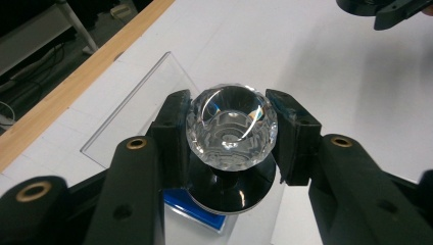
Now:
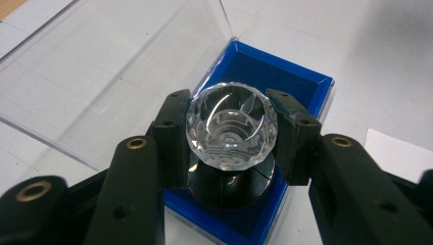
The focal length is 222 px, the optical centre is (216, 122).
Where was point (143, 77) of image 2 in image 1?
hidden
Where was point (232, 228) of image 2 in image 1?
[206, 213]
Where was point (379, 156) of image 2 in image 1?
hidden
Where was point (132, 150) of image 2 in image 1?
on the gripper
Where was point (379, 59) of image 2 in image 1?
[303, 103]
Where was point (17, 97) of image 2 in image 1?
[80, 152]
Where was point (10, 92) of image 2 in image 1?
[76, 150]
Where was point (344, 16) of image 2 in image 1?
[281, 77]
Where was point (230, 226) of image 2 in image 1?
[205, 212]
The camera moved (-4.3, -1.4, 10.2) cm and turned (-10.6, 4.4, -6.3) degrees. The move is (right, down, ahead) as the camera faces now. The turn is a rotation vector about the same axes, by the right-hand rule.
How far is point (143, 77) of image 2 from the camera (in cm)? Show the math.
In image 1: hidden, so can't triangulate
Estimated depth ≈ 18.8 cm
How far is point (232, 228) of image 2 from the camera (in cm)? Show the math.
In image 1: (206, 213)
Lens distortion: small
Without the rotation = (206, 213) rotated by (10.6, -4.4, 6.3) degrees = (183, 166)
Shift in y = 166 − 228 = -62 px
Pixels from centre = 166 − 122 = 44 px
Depth = (focal length × move down − pixels from centre × move ahead) / shift = (222 × (-1.4) − 44 × 10.2) / (-62) = (-310.8 − 448.8) / (-62) = -759.6 / (-62) = 12.3 cm
